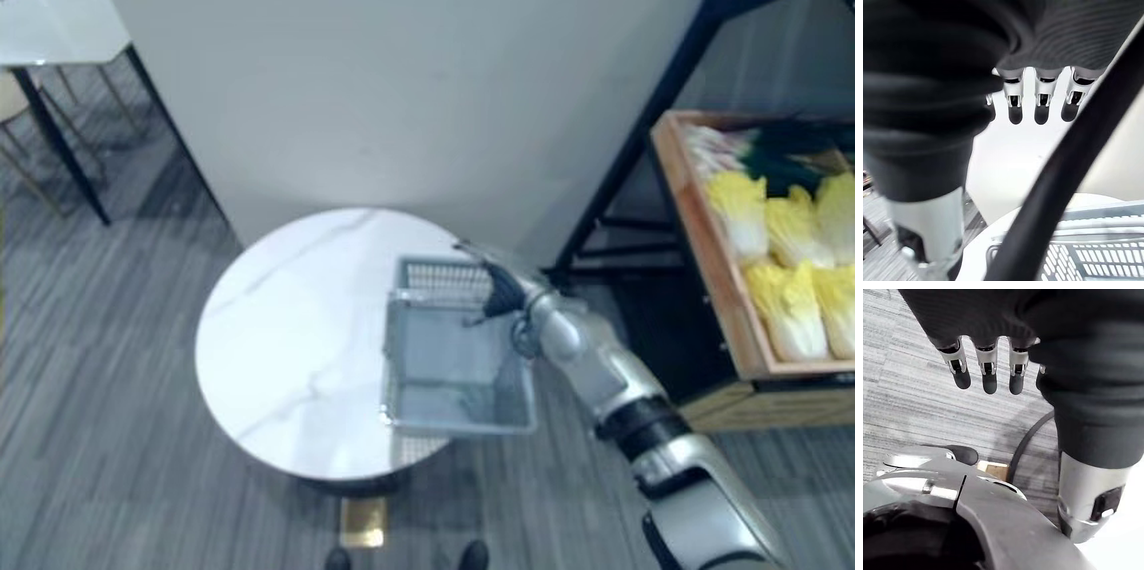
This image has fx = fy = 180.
Q: what is distance of the surface at <886, 128> to the camera
(in centimeters) Leave out the unit.
A: 6.8
Q: closer to camera: the surface at <986, 182> or the surface at <959, 109>?
A: surface at <959, 109>
Q: Estimate the distance between the camera and the surface at <886, 157>. (in centimeters) Leave out the unit.
A: 9.4
Q: How far from the camera would you say the surface at <982, 85> is? (in centimeters) Leave out the unit.
A: 6.9
Q: Between the surface at <1013, 161> and the surface at <933, 158>, what's closest to the camera?
A: surface at <933, 158>
